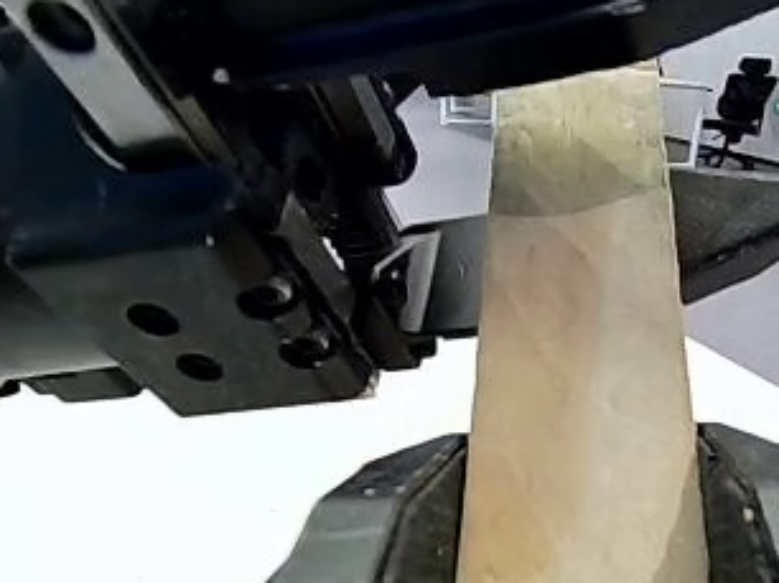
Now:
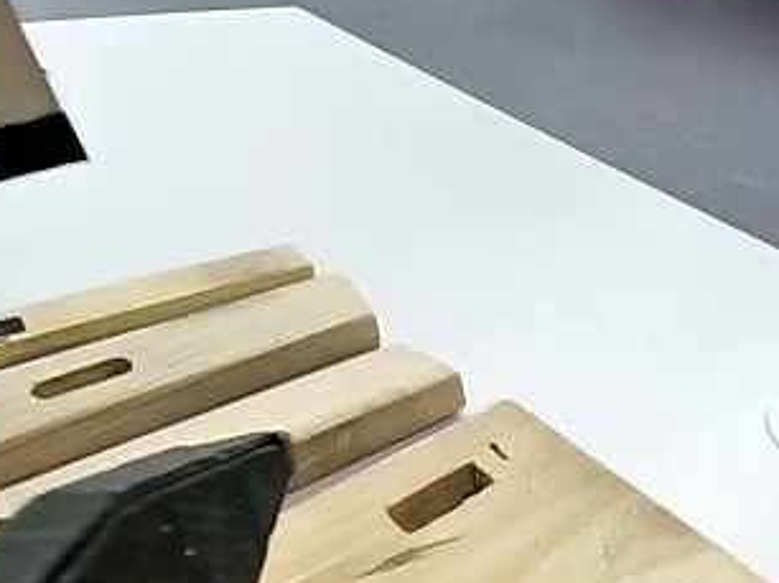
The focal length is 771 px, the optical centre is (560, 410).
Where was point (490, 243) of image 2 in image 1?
hidden
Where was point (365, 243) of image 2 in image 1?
hidden
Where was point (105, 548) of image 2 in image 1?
on the gripper
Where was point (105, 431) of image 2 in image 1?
out of view
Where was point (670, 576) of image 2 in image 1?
out of view
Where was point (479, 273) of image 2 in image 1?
hidden
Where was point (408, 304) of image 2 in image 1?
hidden
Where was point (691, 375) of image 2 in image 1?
out of view
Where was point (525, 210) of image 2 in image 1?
out of view
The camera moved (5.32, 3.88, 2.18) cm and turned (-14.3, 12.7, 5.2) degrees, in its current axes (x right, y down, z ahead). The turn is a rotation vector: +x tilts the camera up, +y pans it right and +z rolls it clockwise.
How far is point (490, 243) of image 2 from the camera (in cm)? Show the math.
Same point in image 1: hidden, so can't triangulate
Estimated depth ≈ 43.3 cm
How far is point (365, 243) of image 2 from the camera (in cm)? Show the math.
Same point in image 1: hidden, so can't triangulate
Estimated depth ≈ 41.8 cm
